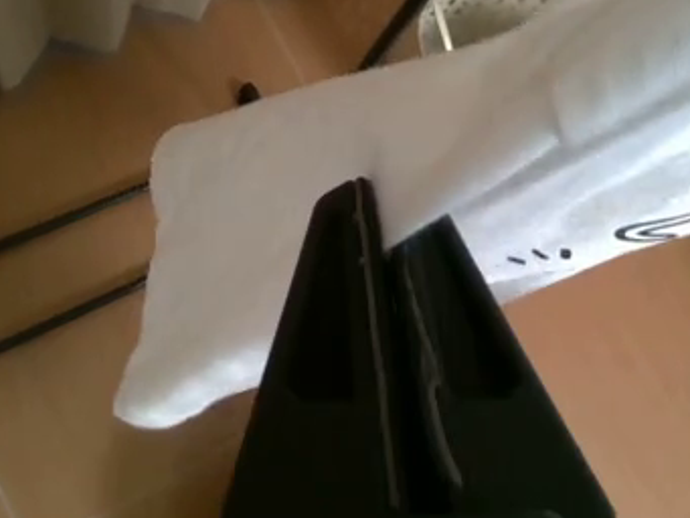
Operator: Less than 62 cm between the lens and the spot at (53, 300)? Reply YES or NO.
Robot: NO
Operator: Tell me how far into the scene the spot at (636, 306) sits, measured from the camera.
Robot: 155.7 cm
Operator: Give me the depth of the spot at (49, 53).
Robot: 125.9 cm
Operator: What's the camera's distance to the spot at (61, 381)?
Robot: 113.7 cm
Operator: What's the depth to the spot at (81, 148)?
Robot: 123.0 cm
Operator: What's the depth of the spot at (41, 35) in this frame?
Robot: 117.4 cm
